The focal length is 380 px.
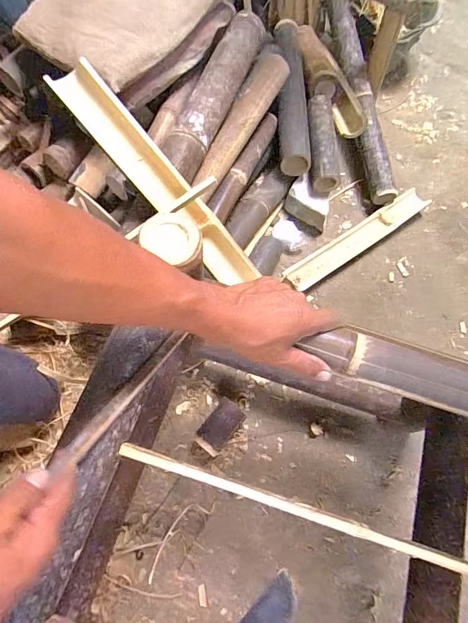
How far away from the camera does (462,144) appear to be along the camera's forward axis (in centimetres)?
107.8

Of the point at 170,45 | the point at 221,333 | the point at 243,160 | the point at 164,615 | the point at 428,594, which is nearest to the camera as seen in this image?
the point at 221,333

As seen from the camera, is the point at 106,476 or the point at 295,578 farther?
the point at 295,578

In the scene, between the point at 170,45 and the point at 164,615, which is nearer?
the point at 164,615

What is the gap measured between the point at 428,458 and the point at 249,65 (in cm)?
88.3

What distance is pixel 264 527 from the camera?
0.71m

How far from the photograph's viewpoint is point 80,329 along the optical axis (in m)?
0.82

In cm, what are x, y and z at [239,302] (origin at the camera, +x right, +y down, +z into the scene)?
(0.5, -0.9, 37.8)

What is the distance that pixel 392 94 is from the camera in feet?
3.70

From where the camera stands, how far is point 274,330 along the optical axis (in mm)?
381

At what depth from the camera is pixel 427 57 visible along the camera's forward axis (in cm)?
116.6

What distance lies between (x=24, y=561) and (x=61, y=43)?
2.910 ft

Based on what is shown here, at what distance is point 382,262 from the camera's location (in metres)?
0.93

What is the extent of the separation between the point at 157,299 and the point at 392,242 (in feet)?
2.62

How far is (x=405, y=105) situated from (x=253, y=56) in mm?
526

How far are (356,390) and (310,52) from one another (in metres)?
0.91

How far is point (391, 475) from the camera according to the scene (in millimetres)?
758

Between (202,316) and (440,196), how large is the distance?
929mm

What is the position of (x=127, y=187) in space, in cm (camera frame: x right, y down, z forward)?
(-23.0, -26.9, 82.1)

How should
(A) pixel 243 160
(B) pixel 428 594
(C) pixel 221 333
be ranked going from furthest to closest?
1. (A) pixel 243 160
2. (B) pixel 428 594
3. (C) pixel 221 333

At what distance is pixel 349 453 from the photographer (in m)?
0.77

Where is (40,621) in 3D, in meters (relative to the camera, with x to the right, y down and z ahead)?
(-0.170, 0.271, 0.331)

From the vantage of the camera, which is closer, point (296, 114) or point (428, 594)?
point (428, 594)
